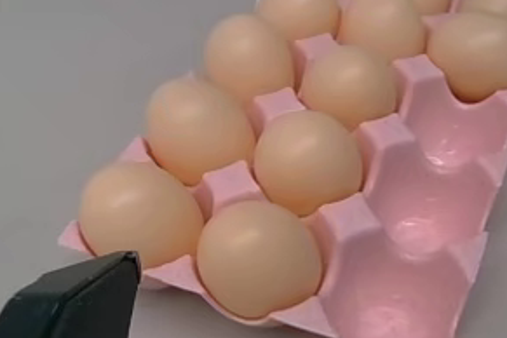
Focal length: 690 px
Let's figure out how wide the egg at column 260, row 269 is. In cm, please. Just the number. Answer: 3.9
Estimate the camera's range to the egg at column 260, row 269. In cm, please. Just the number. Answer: 21.0
